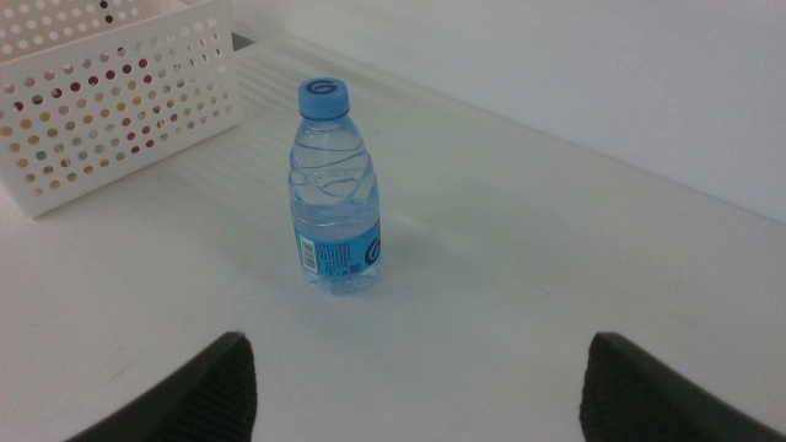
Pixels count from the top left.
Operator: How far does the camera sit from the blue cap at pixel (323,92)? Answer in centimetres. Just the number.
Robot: 34.8
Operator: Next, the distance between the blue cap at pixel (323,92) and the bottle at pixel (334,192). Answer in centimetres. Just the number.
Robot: 6.6
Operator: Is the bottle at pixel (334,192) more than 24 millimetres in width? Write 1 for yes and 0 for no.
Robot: 1
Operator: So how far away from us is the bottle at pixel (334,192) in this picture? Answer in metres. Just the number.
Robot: 0.374
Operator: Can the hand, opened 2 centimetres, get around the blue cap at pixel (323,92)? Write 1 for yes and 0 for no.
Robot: 0
